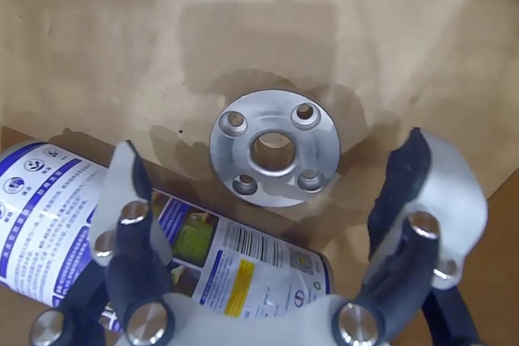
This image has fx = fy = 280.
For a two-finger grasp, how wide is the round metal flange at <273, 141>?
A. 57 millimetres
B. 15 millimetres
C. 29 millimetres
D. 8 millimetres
A.
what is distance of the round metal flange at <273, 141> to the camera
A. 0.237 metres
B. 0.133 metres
B.
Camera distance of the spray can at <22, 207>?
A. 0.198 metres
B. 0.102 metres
B.
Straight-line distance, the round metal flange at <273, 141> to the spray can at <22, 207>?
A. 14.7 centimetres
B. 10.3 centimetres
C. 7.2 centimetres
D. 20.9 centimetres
B.
